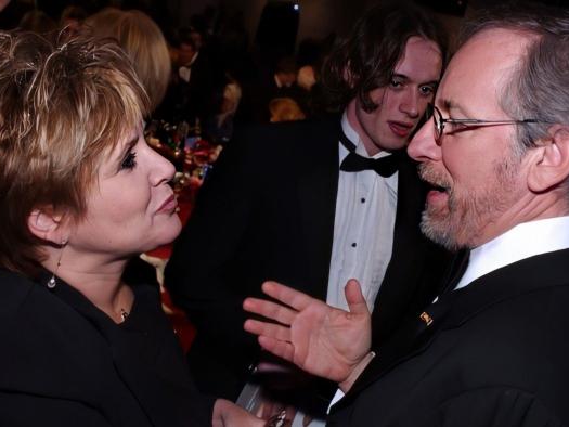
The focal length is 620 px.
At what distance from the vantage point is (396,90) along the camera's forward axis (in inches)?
91.5

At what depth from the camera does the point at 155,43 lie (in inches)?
135

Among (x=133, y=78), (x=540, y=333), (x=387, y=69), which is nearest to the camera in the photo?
(x=540, y=333)

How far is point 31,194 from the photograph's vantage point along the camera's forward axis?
1.35 m

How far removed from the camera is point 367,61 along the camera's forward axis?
235cm

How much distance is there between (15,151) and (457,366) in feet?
3.35

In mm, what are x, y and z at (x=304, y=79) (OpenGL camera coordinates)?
(215, 1474, -6789)

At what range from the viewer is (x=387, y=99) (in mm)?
2297

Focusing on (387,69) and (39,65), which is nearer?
(39,65)

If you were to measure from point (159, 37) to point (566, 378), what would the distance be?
2.91m

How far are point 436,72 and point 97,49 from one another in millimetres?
1397

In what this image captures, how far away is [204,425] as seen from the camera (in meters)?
1.69

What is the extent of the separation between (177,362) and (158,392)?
204 millimetres

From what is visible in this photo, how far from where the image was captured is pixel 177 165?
4.23 meters

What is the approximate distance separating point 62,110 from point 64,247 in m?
0.37

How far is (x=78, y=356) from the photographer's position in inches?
53.6

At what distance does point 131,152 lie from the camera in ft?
4.92

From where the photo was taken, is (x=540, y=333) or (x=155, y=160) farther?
(x=155, y=160)

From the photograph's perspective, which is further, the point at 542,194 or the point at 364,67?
the point at 364,67

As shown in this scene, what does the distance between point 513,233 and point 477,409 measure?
42 centimetres

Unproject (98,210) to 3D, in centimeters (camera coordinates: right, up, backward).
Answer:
(-44, 1, -145)

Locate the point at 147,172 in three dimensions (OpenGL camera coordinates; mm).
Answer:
(-339, 101, -1523)

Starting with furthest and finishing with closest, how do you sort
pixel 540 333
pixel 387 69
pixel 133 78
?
pixel 387 69, pixel 133 78, pixel 540 333
